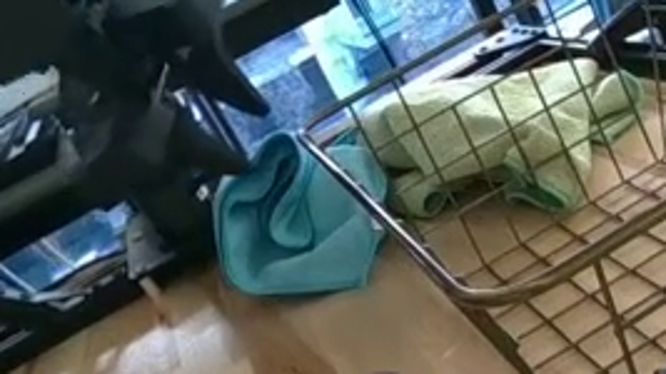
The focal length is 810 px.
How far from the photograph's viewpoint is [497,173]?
0.54m

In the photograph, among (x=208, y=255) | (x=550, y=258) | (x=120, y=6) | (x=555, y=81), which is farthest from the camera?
(x=208, y=255)

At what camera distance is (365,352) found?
0.45 metres

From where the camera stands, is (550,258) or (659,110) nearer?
(550,258)

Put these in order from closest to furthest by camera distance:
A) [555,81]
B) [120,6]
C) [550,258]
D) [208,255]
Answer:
[550,258]
[120,6]
[555,81]
[208,255]

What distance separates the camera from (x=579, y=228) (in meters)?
0.46

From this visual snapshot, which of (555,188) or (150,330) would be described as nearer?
(555,188)

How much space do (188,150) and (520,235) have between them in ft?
0.71

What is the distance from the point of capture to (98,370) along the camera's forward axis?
0.62m

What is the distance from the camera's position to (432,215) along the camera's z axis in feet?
1.88

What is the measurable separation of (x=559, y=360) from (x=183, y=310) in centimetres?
35.8

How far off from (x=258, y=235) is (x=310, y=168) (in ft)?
0.20

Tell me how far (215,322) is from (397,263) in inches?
5.81

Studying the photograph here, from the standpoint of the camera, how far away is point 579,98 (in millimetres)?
564

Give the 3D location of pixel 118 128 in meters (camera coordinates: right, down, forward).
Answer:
(-0.127, -0.034, 0.518)

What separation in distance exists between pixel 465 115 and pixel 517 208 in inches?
2.99

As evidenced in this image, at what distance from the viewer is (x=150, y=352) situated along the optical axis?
23.60 inches

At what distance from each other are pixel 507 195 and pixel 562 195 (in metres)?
0.05

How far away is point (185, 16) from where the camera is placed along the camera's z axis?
20.02 inches

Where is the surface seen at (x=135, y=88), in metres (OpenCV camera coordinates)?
(-0.118, -0.059, 0.526)

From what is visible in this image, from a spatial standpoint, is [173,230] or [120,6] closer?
[120,6]

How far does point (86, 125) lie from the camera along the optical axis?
1.754 feet

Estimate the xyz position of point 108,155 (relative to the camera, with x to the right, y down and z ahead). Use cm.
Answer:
(-13.4, -1.7, 52.0)
